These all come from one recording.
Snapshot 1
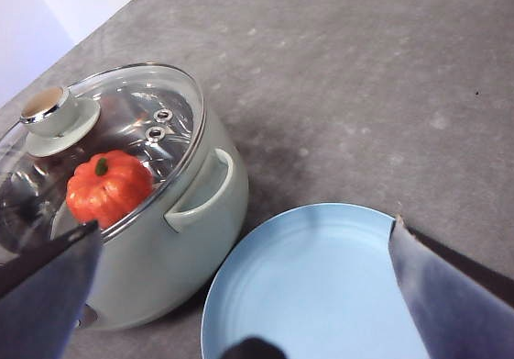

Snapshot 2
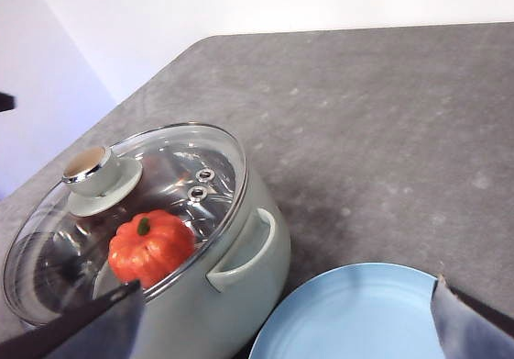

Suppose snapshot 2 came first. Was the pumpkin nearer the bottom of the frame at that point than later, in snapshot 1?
yes
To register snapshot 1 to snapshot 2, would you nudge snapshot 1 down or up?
down
